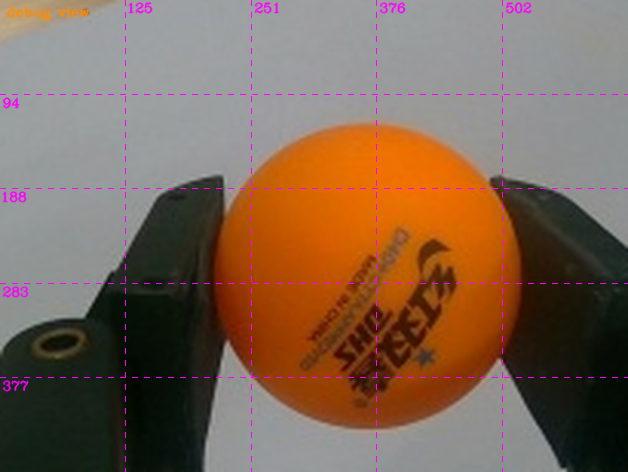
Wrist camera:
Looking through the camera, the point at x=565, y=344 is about 8.3 cm away.
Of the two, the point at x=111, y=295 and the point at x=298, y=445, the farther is the point at x=298, y=445.
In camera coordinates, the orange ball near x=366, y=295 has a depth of 8.1 cm.
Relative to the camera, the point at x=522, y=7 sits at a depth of 42.6 cm.
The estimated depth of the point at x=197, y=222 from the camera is 9.2 cm.
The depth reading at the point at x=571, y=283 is 8.1 cm.
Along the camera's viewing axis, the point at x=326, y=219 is 8.4 cm out.
